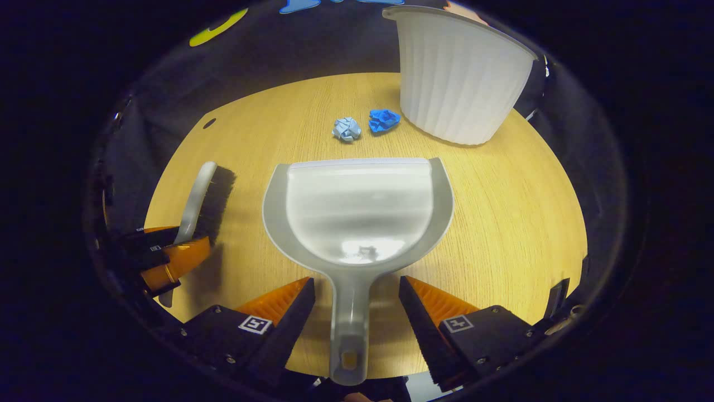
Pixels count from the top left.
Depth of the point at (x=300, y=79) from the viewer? ~0.394 meters
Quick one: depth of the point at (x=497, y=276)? ~0.153 meters
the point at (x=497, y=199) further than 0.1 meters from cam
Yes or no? yes
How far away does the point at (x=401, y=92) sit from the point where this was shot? ~0.238 meters
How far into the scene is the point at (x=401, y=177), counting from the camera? ~0.212 meters
